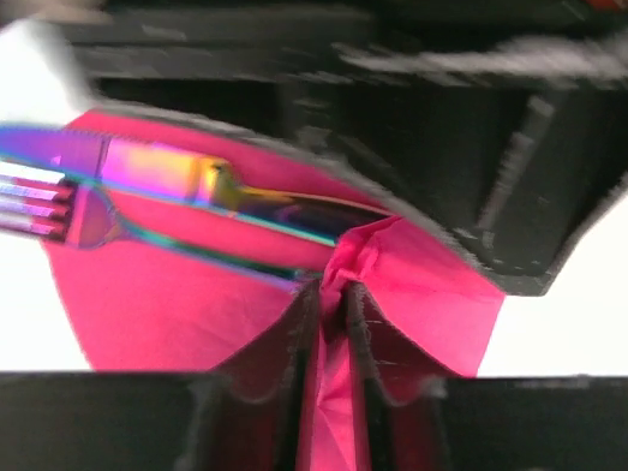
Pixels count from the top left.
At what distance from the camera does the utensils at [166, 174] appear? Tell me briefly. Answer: That's 18.1 cm.
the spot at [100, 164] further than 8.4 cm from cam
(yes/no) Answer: yes
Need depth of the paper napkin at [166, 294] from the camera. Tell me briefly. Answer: That's 18.3 cm.
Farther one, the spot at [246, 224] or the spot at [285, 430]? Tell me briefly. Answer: Looks like the spot at [246, 224].
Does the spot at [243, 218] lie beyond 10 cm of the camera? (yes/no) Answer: yes
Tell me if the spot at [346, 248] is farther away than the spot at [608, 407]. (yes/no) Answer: yes
